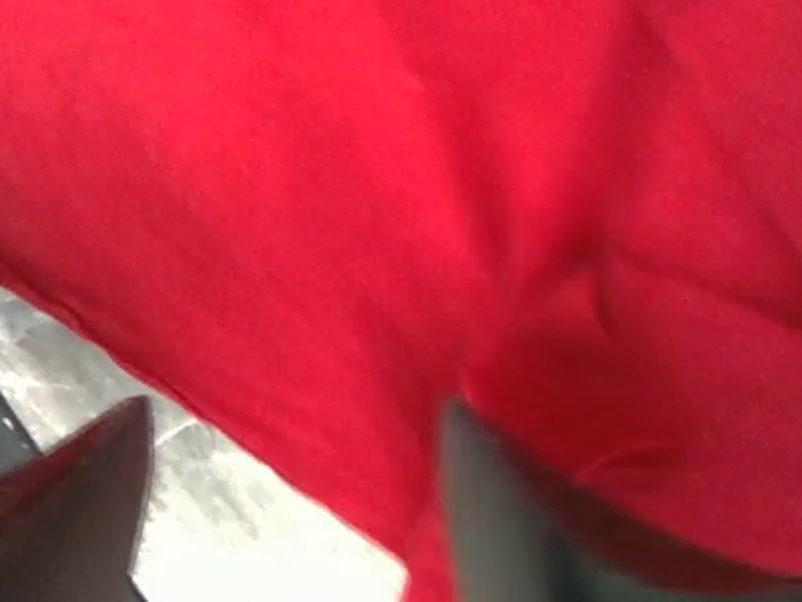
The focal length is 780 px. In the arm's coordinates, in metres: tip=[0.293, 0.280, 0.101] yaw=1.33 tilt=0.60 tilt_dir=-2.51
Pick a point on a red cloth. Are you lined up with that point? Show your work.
Red cloth: at (357, 135)
Going straight down, the gripper lands at: (447, 258)
Gap right in the picture ≈ -0.028 m
Gap up in the picture ≈ 0.030 m
Picture right, in the arm's axes = (cos(yaw), sin(yaw)) = (cos(1.33), sin(1.33)) = (0.238, 0.971)
Picture up, in the arm's axes = (-sin(yaw), cos(yaw)) = (-0.971, 0.238)
Move = gap right × picture right + gap up × picture up = -0.028 × (0.238, 0.971) + 0.030 × (-0.971, 0.238) = (-0.036, -0.020) m
Target = tip + move = (0.293, 0.280) + (-0.036, -0.020) = (0.257, 0.260) m
Distance to move = √((-0.036)² + (-0.020)²) = 0.041 m
Lined up (within 0.02 m)? 0.041 ≥ 0.02, so no
